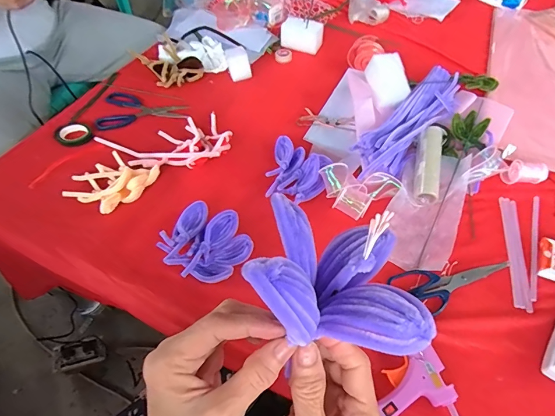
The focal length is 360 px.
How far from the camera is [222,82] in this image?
0.817 metres

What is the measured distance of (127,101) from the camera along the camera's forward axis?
78.0 centimetres

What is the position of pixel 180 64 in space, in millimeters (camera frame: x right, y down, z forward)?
(-198, -293, 784)

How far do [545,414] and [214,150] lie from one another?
573 millimetres

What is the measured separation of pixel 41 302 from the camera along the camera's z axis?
1028 millimetres

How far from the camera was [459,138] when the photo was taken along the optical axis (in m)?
0.626

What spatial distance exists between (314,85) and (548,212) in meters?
0.504

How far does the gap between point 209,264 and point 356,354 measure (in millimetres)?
319

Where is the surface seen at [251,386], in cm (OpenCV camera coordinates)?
(-1.4, 10.2, 19.8)

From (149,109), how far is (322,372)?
0.681 m

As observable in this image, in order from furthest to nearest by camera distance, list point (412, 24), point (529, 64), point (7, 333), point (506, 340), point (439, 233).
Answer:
point (7, 333) → point (412, 24) → point (529, 64) → point (439, 233) → point (506, 340)

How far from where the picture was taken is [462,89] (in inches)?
27.63

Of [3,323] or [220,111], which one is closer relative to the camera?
[220,111]

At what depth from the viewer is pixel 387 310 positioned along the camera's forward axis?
0.167 m

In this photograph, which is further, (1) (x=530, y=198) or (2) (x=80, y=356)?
(2) (x=80, y=356)

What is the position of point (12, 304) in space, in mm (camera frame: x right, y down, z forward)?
(-738, 273, 1031)

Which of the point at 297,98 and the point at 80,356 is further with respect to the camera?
the point at 80,356

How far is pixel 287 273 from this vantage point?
16.0 centimetres

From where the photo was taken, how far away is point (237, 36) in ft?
2.977

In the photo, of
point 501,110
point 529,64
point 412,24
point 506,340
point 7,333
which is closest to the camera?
point 506,340

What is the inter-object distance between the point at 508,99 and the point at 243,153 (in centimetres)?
53.1

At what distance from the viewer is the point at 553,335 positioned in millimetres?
420

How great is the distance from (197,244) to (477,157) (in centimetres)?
47.7
